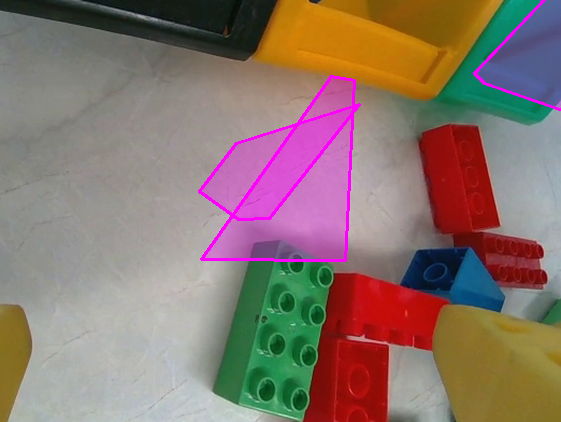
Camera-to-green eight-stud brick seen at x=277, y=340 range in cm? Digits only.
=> 16.3
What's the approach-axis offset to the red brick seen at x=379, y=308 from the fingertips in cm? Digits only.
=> 6.7
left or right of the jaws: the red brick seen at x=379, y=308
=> right
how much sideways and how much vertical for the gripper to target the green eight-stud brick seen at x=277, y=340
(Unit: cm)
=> 1.9 right, then 5.9 down
